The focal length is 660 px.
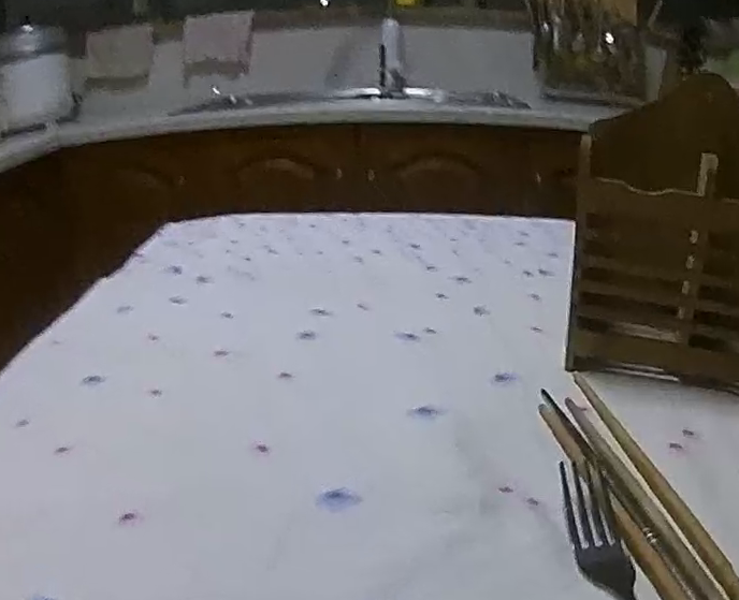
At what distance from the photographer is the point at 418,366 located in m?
0.381

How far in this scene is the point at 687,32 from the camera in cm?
154.5

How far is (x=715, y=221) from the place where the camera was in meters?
0.320

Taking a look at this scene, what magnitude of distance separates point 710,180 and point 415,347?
199 millimetres

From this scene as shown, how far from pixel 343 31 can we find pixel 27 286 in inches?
42.73

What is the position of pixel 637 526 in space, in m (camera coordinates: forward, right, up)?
(0.244, 0.109, -0.091)

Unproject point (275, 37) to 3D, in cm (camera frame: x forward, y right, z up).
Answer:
(182.4, -28.6, 77.5)

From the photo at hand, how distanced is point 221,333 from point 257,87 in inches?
63.09

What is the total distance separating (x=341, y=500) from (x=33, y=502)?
14.5 centimetres

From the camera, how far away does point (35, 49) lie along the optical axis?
5.134 ft

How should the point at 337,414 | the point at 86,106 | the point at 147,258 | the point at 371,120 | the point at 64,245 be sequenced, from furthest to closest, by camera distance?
the point at 86,106 → the point at 64,245 → the point at 371,120 → the point at 147,258 → the point at 337,414

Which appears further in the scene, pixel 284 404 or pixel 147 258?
pixel 147 258

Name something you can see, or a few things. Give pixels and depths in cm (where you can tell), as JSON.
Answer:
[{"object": "sink", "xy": [357, 94]}, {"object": "white floral cloth", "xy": [271, 481], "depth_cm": 28.2}]

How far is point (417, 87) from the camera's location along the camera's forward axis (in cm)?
182.6

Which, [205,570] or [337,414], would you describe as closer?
[205,570]

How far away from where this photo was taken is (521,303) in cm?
47.5

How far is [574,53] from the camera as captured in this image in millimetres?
1590

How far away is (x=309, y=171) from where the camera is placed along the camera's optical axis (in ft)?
4.635
